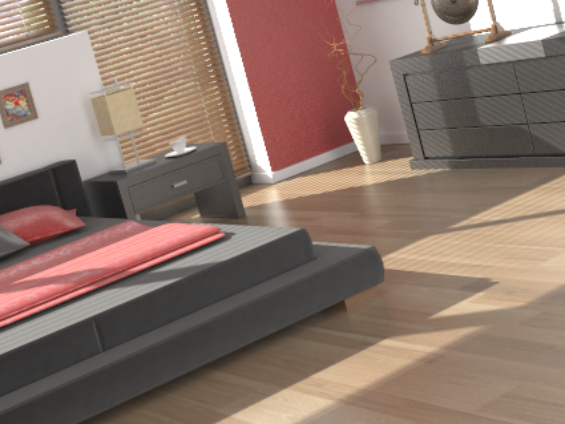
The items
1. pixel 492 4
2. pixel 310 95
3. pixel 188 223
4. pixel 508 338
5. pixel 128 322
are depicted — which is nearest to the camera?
pixel 508 338

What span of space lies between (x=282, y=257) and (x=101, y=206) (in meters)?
2.15

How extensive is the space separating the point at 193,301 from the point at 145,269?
352mm

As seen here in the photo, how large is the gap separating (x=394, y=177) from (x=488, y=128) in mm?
655

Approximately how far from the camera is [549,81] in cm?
562

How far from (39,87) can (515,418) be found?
150 inches

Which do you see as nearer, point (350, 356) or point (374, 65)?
point (350, 356)

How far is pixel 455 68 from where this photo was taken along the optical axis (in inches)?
240

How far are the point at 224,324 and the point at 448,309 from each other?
0.76m

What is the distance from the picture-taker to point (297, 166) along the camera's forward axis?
7306 mm

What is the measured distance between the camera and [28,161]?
6.18 meters

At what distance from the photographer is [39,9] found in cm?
656

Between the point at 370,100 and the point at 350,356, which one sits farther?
the point at 370,100

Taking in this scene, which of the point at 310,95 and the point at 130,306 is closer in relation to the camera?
the point at 130,306

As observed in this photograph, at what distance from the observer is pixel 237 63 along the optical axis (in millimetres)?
7126

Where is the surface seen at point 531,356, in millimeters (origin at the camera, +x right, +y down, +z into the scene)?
(697, 408, 3500)

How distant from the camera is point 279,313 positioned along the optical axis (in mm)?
4130

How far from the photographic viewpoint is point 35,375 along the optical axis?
3.77 metres

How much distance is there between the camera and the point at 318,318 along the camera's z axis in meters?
4.34

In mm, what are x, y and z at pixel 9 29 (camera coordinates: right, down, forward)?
(-1506, -1009, 6381)

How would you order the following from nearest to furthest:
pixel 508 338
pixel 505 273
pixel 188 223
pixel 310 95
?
pixel 508 338
pixel 505 273
pixel 188 223
pixel 310 95

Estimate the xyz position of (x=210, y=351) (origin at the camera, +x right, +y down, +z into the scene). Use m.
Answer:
(-0.24, 0.47, 3.97)

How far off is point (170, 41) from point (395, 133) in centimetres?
153
